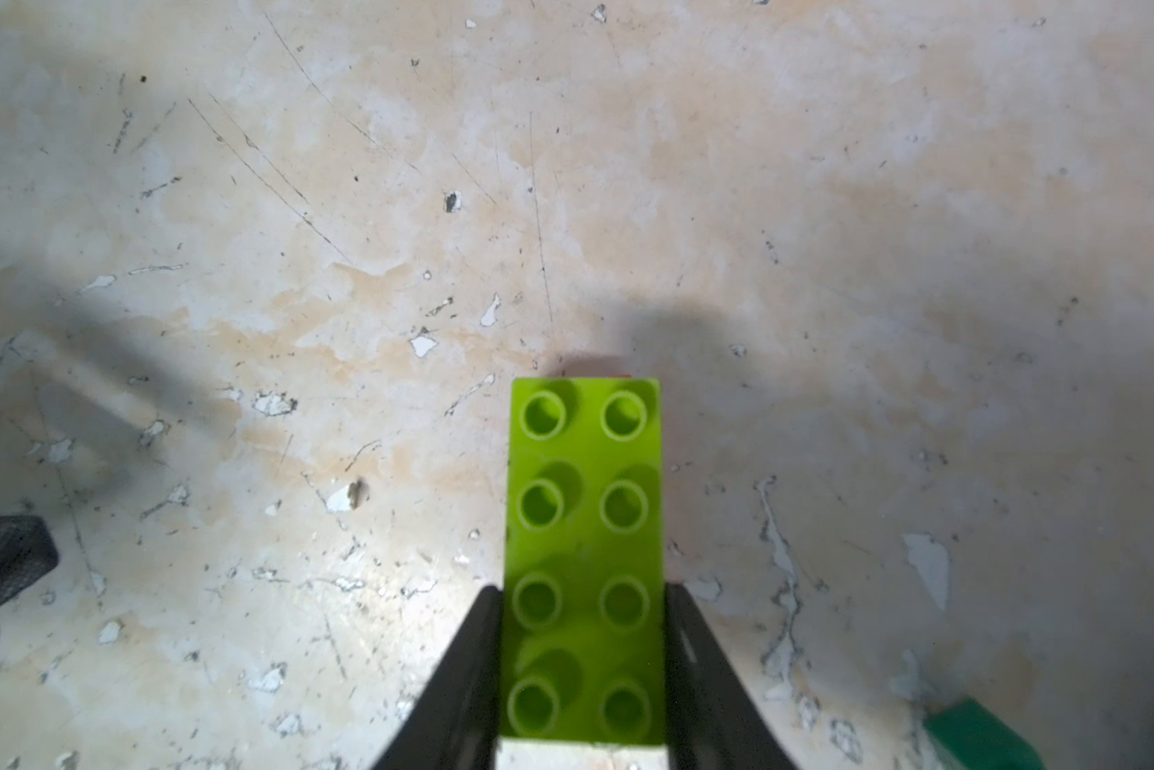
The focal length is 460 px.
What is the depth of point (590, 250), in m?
0.148
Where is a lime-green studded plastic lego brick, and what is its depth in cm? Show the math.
Pixel: (583, 565)
Edges: (505, 561), (662, 561)
Size in the image = 662 − 505 = 157 px
Real size ≈ 2.8 cm
Depth = focal length × real size ÷ size in the image = 460 × 2.8 ÷ 157 = 8.2 cm
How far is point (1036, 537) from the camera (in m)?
0.127
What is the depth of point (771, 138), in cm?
14.7
